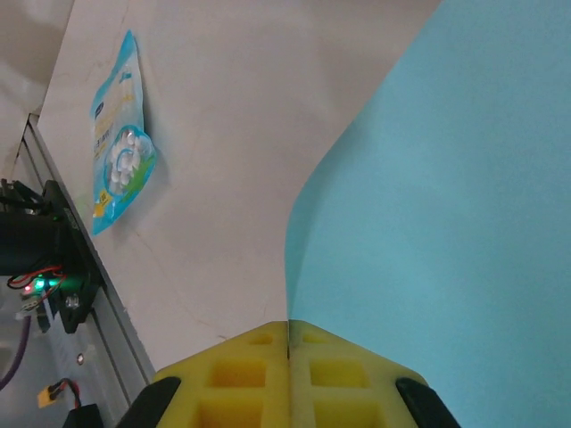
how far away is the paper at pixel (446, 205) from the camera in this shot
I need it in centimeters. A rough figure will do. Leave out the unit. 13
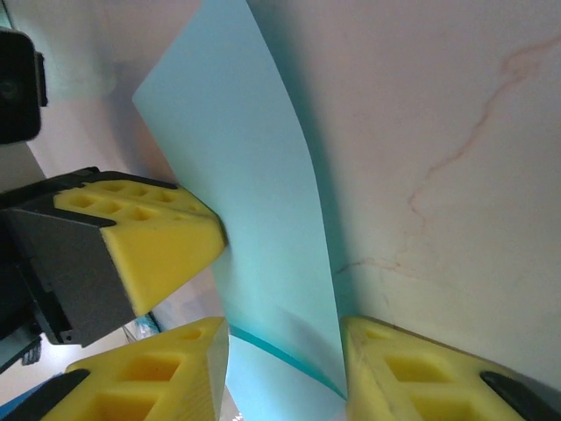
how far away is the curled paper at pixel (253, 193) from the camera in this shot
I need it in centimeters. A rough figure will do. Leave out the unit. 10
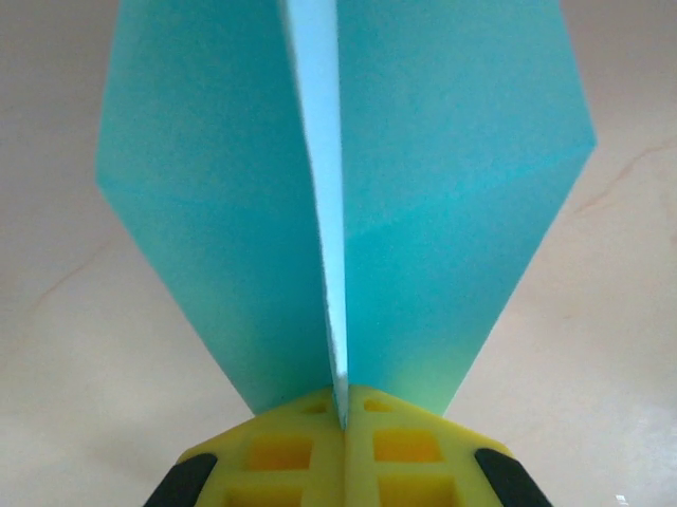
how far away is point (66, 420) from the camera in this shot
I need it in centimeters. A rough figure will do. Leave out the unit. 12
